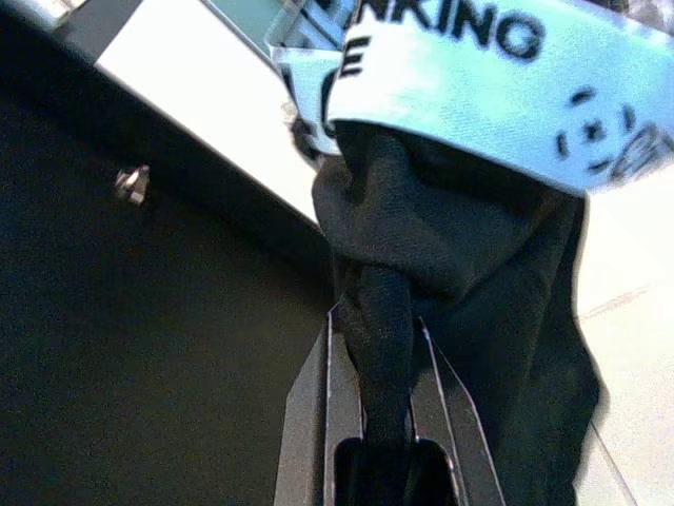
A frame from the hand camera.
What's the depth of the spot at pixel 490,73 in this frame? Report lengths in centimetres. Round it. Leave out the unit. 8
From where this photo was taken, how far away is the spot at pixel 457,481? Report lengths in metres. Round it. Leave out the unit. 0.07
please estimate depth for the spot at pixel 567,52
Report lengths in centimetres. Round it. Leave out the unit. 8
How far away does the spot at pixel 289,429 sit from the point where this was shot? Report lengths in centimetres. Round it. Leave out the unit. 8
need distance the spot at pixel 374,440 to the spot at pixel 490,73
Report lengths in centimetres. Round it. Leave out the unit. 7
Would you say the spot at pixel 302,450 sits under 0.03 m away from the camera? Nope.
